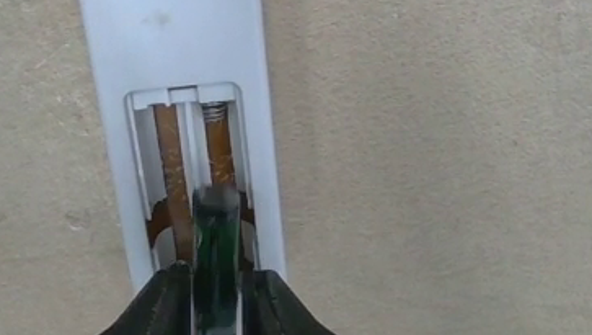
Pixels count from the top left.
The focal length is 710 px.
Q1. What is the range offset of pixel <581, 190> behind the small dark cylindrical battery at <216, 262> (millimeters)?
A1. 42 millimetres

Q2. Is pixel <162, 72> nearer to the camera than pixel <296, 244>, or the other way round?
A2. Pixel <162, 72>

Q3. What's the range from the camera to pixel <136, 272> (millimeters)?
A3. 160 millimetres

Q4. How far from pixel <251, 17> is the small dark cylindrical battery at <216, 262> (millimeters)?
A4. 48 millimetres

